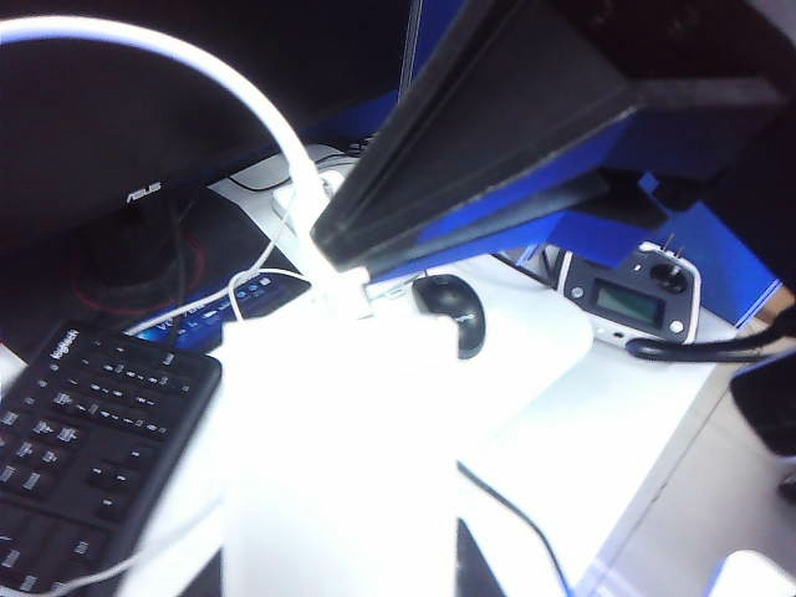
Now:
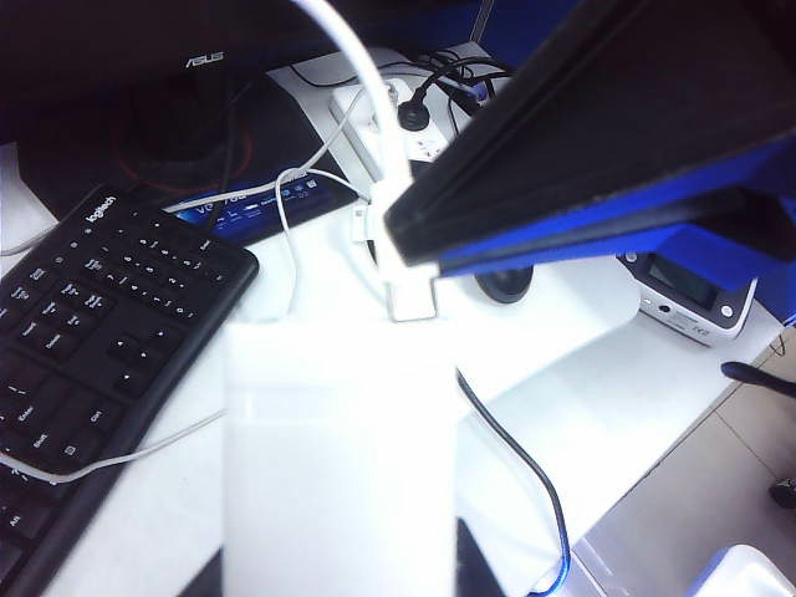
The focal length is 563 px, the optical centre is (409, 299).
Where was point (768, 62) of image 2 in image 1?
moved
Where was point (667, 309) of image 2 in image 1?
[621, 334]
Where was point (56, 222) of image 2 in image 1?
[24, 364]
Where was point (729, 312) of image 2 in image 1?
[679, 327]
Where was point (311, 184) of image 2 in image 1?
[265, 282]
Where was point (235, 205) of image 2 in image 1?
[194, 316]
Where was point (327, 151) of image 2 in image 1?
[275, 247]
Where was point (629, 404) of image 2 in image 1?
[603, 433]
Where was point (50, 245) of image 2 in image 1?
[20, 388]
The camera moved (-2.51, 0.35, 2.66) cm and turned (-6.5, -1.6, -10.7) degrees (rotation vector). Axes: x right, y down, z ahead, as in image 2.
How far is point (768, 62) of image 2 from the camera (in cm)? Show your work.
Match in image 1: it moved, so can't triangulate
Depth ≈ 8.6 cm
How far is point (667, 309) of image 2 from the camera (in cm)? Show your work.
Match in image 1: (621, 334)
Lens distortion: small
With the camera's turn undone = (621, 334) rotated by (6.5, 1.6, 10.7) degrees = (634, 311)
Parallax in x = 634 - 667 = -33 px
Pixels from centre = 634 - 409 = 225 px
Depth = (focal length · move right - pixels from centre · move ahead) / parallax = (563 · (-2.51) - 225 · 2.66) / (-33) = (-1413.13 - 598.5) / (-33) = -2011.63 / (-33) = 61.0 cm
